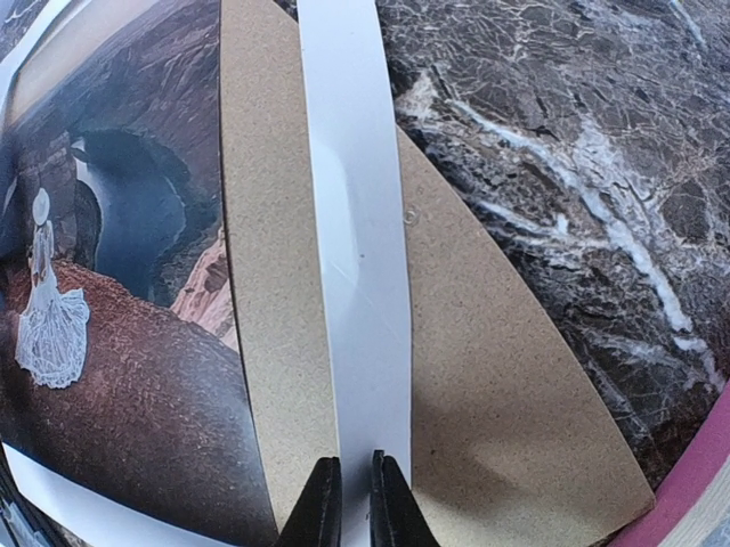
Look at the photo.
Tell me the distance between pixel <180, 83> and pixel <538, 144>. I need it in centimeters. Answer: 13.1 centimeters
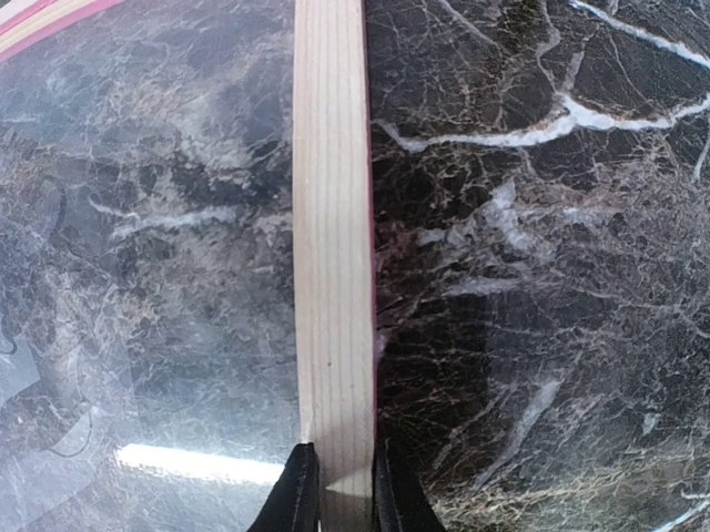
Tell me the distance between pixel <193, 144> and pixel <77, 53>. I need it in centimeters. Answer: 8.4 centimeters
